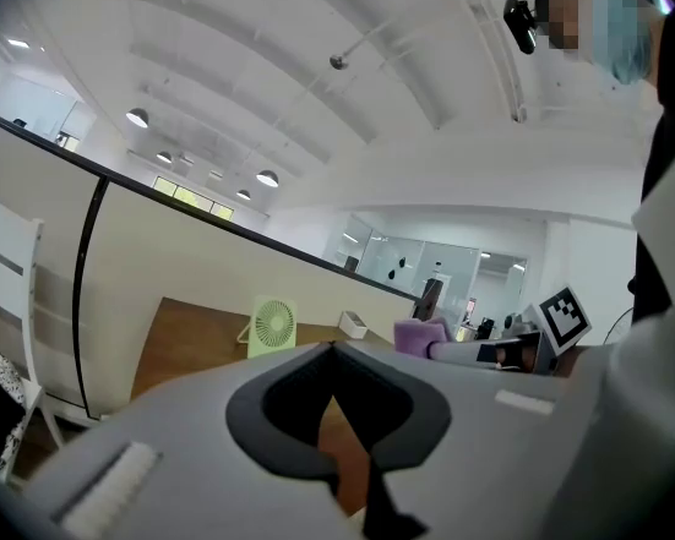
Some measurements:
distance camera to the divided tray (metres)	Divided tray not visible
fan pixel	(272, 323)
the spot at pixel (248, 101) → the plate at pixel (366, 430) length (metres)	Can't see any plate
